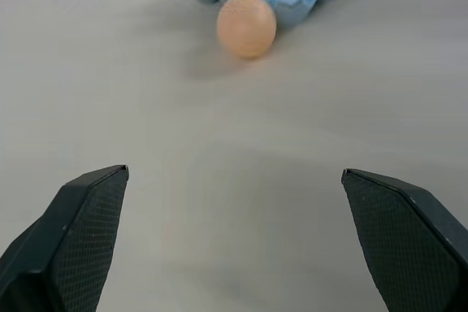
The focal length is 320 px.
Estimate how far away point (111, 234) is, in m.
0.088
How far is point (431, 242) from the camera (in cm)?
6.3
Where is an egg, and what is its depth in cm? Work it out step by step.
Pixel: (247, 22)
Edges: (219, 16), (274, 35)
Size in the image = sqrt((274 - 219)^2 + (35 - 16)^2) = 58 px
Real size: about 4.0 cm
Distance from the camera = focal length * real size / size in the image = 320 * 4.0 / 58 = 22.1 cm
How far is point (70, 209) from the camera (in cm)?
6.8
